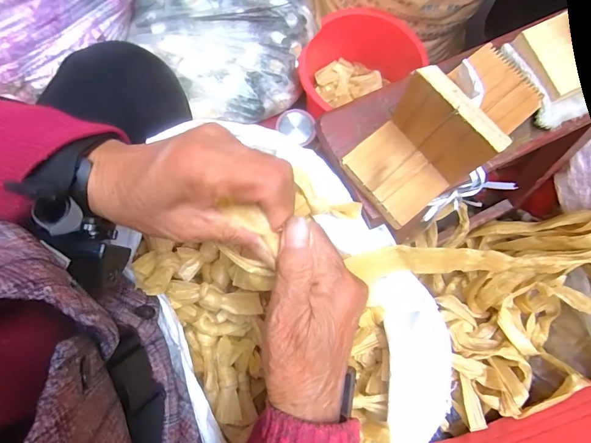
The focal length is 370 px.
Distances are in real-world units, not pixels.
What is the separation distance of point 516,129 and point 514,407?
0.447 meters

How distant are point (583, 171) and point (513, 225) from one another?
0.406 ft

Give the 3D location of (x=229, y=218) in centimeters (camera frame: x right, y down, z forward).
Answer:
(-3.8, -0.2, 21.4)

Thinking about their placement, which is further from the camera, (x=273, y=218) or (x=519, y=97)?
(x=519, y=97)

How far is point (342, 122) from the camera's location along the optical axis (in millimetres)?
360

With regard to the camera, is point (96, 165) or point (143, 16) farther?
point (143, 16)

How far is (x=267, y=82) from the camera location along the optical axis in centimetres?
67.0

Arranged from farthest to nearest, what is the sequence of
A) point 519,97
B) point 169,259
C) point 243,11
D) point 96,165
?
1. point 243,11
2. point 519,97
3. point 169,259
4. point 96,165

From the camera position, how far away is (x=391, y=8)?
0.670 meters

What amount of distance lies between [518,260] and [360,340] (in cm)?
27.9

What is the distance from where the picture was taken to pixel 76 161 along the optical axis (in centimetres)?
21.5

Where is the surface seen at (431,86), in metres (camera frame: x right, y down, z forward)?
(0.100, -0.099, 0.273)

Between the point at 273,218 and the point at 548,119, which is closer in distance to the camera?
the point at 273,218

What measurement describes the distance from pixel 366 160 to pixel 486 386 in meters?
0.485

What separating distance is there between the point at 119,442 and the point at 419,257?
0.960 ft

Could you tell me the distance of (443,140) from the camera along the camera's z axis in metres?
0.300

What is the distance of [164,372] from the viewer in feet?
0.928

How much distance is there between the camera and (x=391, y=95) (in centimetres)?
36.2

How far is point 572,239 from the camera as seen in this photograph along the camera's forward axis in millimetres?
561

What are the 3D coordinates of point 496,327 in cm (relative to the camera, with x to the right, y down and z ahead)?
(34.1, 18.0, 63.3)

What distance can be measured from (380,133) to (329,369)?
8.67 inches

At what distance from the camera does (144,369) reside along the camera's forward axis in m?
0.266

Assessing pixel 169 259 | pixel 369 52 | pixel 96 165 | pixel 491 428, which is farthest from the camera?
pixel 369 52
